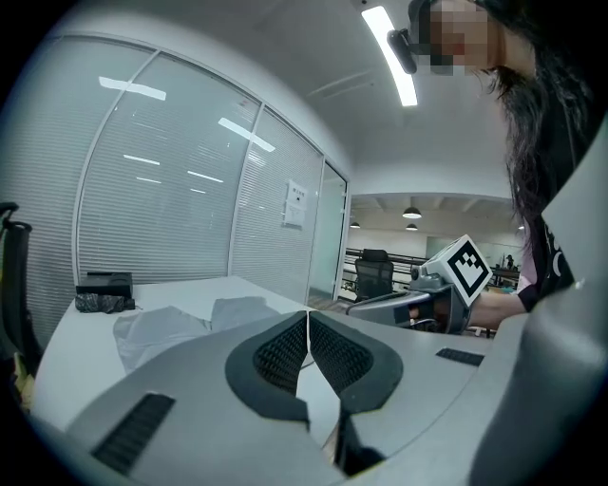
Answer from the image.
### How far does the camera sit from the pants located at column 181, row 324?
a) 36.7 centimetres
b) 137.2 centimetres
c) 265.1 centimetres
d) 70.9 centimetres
a) 36.7 centimetres

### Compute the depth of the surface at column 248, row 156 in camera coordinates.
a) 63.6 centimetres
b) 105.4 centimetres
b) 105.4 centimetres

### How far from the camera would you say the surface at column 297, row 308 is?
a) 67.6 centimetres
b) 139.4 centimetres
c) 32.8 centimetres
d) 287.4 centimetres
a) 67.6 centimetres

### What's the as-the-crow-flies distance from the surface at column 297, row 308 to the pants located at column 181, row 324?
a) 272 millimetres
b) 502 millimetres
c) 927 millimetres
b) 502 millimetres

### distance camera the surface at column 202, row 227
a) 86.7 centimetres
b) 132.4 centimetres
a) 86.7 centimetres

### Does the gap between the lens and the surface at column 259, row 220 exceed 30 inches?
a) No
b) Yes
b) Yes

